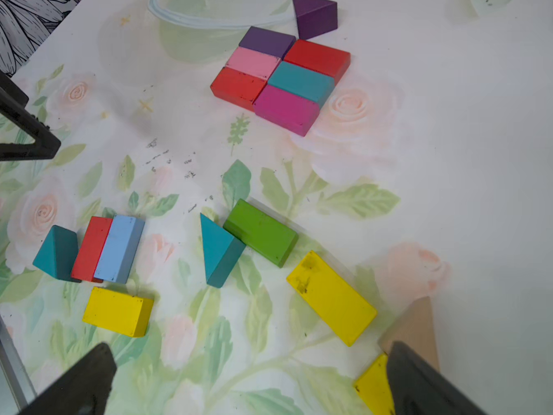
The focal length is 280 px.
Who's closer to the camera, the long yellow block at (331, 297) or the green block at (254, 227)?
long yellow block
Who's closer to the camera, the scuffed yellow block at (372, 388) or the light-blue block at (117, 256)?
scuffed yellow block
Ignore everything else; how wide is the green block at (254, 227)? Use inches. Leave out the unit.
1.1
Figure out the length of the green block at (254, 227). Use inches. Leave out the unit.
2.4
Before the grasp: does the long yellow block at (331, 297) fit within a 2 inches grip aperture?
Yep
Looking at the light-blue block at (117, 256), how wide is it? Use inches. Leave out the unit.
1.2
Could you tell me how far apart the long yellow block at (331, 297) and the scuffed yellow block at (372, 388) really are? Use inches. Leave out the unit.
2.1
